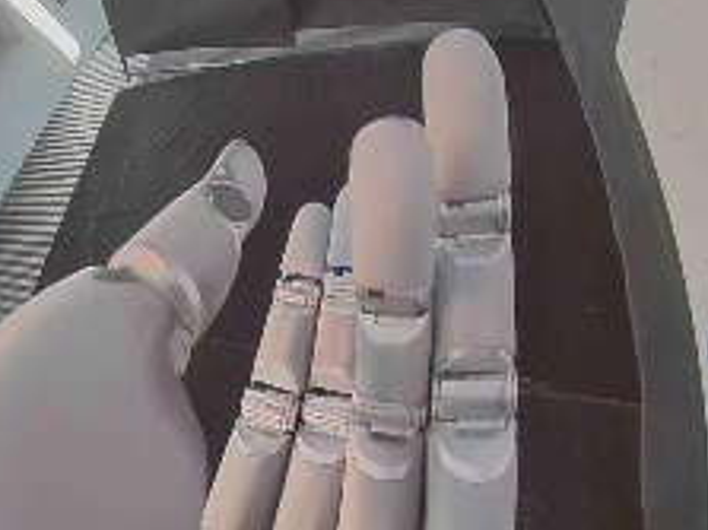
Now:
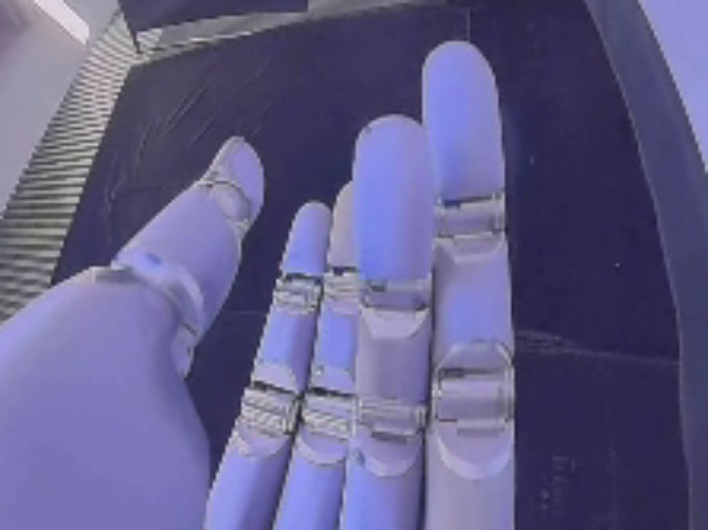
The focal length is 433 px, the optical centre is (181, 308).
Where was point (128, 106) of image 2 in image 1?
[114, 129]
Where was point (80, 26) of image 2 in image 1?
[72, 45]
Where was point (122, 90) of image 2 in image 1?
[109, 112]
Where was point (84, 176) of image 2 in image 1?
[68, 195]
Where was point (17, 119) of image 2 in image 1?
[3, 133]
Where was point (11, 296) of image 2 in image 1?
out of view
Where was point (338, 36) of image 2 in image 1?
[323, 72]
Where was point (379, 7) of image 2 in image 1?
[364, 45]
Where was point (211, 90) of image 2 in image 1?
[195, 119]
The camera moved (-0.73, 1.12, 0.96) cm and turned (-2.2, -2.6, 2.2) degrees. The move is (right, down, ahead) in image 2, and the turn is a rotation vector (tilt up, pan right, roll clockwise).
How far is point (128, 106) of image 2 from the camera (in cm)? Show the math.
Match in image 1: (114, 129)
Lens distortion: too large to triangulate
Depth by eye ≈ 138.6 cm
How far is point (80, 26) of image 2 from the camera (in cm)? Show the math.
Match in image 1: (72, 45)
Lens distortion: too large to triangulate
Depth by eye ≈ 185.3 cm
